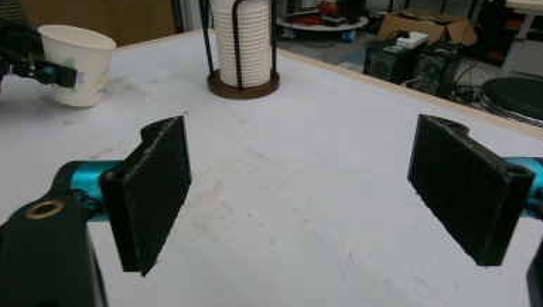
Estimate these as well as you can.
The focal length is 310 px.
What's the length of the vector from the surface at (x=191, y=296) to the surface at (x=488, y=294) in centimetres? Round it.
roughly 19 centimetres
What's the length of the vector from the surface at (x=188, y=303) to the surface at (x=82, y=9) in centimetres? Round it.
roughly 184 centimetres
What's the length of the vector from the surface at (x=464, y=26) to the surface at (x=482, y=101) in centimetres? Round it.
roughly 167 centimetres
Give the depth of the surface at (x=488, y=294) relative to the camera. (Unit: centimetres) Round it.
roughly 19 centimetres
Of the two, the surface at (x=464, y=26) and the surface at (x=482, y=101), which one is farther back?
the surface at (x=464, y=26)
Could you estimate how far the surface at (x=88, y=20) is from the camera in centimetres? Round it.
roughly 160 centimetres
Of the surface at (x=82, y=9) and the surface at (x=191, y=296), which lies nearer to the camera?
the surface at (x=191, y=296)
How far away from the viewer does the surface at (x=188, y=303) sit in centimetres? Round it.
roughly 19 centimetres
